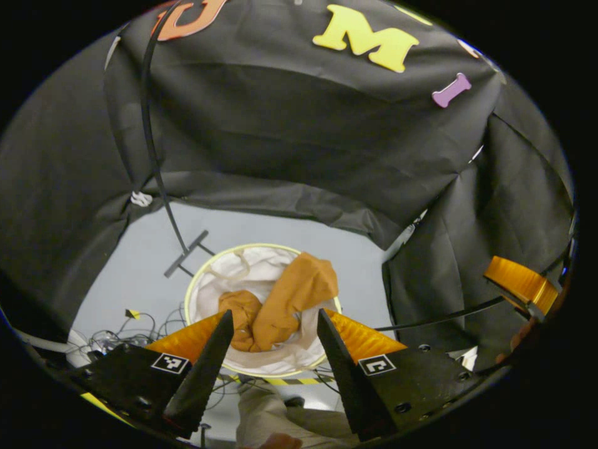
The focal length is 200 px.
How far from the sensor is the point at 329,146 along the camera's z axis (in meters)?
0.689

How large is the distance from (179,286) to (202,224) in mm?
378

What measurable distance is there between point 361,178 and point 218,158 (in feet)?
2.023

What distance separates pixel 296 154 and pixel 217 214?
546mm

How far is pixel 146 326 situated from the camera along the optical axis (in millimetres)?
527

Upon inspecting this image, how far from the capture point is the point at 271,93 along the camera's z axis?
0.491 metres

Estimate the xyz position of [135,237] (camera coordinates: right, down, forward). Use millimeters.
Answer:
(-824, 72, 748)

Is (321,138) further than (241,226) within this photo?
No

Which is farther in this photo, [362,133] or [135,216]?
[135,216]

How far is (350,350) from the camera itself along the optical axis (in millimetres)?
89

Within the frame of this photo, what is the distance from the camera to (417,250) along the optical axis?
83.3cm

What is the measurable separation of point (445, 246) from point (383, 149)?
528mm

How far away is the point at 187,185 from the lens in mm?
854

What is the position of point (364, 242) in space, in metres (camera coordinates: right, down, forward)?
(0.382, 0.120, 1.108)

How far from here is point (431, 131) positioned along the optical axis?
0.572 metres

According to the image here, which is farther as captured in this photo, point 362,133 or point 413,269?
point 413,269

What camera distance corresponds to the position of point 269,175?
0.820 m
